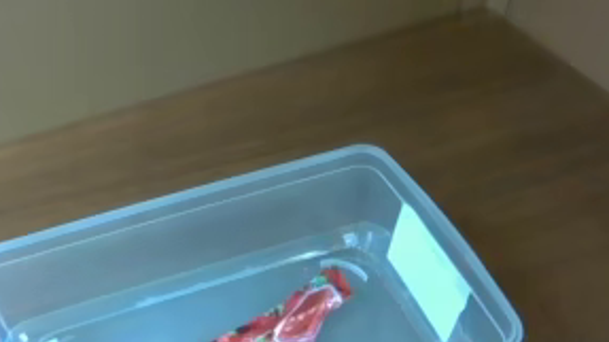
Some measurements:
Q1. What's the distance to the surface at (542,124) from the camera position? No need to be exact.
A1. 70 centimeters

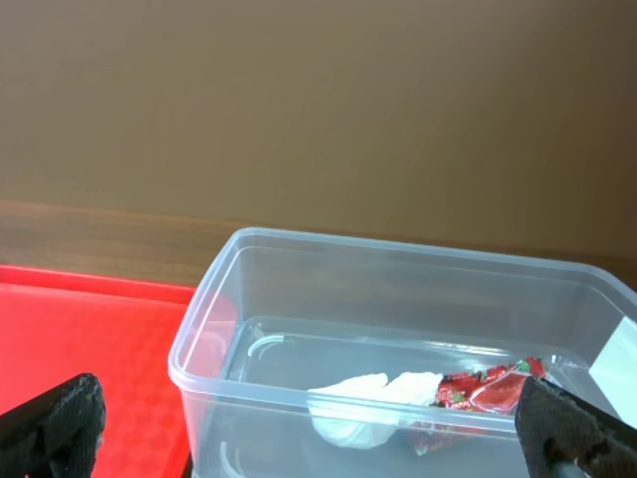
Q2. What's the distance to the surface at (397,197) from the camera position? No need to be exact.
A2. 61 centimeters

